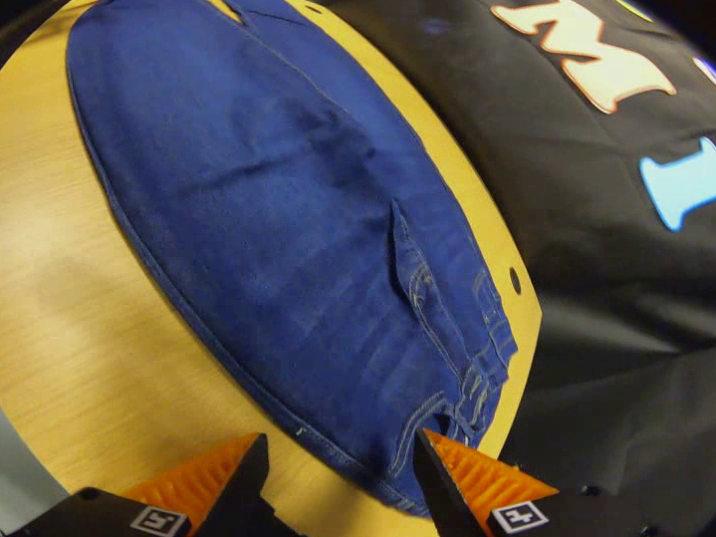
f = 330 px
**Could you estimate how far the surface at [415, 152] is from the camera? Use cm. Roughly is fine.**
36

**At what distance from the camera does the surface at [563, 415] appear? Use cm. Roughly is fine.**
60

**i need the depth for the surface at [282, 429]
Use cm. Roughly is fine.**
14

